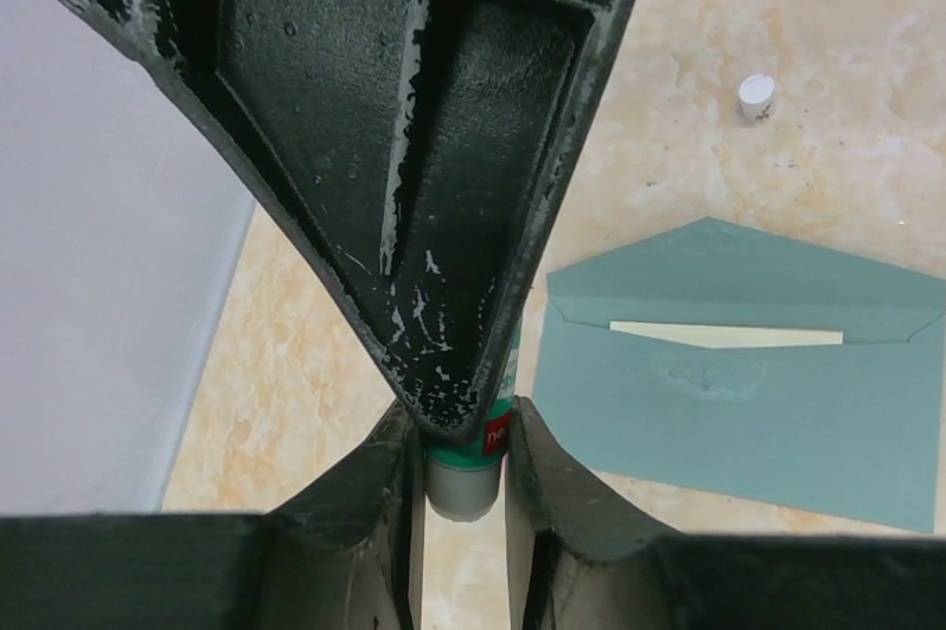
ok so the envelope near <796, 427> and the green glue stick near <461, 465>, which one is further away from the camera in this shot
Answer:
the envelope
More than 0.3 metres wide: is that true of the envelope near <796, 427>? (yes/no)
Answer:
no
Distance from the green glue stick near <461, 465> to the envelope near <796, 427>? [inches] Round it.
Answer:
about 11 inches
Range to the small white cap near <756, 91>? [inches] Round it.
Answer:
about 14 inches
